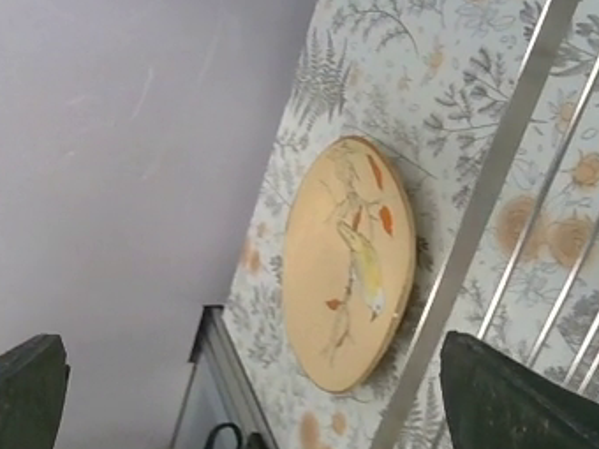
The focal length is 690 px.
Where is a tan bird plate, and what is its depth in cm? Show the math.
Pixel: (351, 231)
Edges: (342, 392), (356, 137)
Size in the image = sqrt((356 - 342)^2 + (392 - 137)^2) = 255 px
Real size ≈ 19.9 cm
Depth = focal length * real size / size in the image = 690 * 19.9 / 255 = 53.8 cm
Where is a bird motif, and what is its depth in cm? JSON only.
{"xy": [367, 263], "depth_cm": 54.7}
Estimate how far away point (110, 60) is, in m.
0.697
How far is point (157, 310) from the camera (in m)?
0.881
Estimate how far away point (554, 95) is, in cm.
39.4
